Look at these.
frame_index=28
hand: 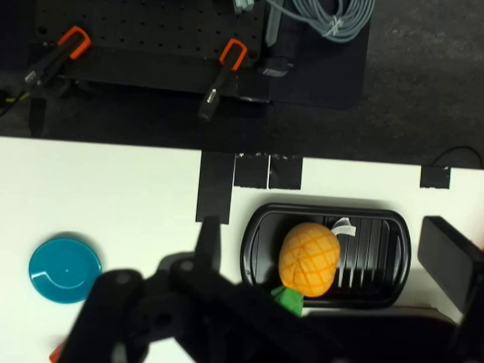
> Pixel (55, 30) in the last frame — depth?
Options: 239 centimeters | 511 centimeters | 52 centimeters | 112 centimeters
52 centimeters
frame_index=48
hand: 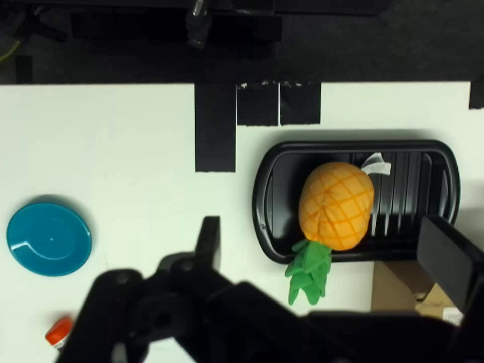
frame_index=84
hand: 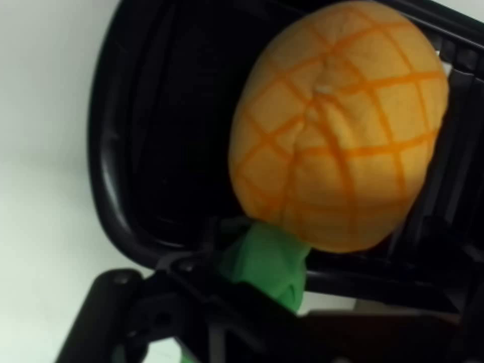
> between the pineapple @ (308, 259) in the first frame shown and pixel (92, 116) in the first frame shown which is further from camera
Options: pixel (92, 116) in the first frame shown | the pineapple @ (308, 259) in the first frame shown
pixel (92, 116) in the first frame shown
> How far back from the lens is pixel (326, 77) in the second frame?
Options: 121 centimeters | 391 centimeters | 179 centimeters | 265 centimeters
121 centimeters
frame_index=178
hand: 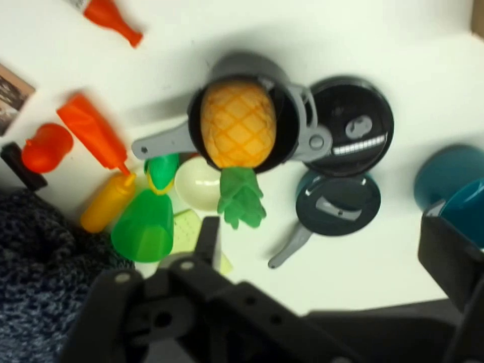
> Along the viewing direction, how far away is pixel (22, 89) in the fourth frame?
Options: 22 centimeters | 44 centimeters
44 centimeters
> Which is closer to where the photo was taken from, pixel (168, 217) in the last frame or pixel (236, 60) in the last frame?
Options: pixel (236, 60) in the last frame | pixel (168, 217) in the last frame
pixel (236, 60) in the last frame
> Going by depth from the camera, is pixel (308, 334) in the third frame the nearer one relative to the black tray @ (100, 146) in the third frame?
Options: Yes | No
Yes
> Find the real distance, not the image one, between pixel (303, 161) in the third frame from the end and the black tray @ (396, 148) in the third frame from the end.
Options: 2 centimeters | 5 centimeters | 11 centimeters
11 centimeters
